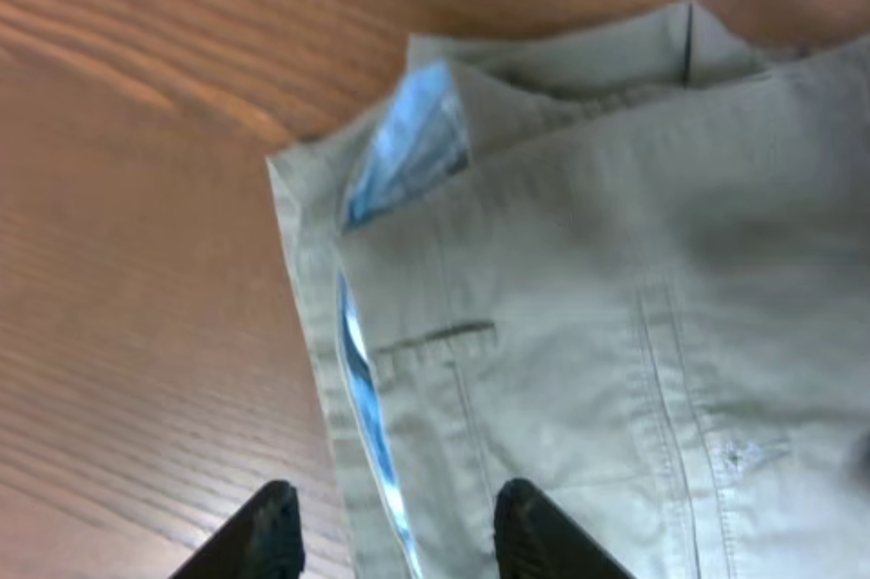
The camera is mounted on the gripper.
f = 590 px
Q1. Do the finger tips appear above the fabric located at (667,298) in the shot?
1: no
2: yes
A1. 1

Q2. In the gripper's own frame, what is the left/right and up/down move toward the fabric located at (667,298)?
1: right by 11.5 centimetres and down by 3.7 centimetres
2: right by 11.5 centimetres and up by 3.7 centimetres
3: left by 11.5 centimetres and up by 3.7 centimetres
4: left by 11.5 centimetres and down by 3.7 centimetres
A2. 1

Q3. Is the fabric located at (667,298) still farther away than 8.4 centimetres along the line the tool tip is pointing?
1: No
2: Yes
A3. 2

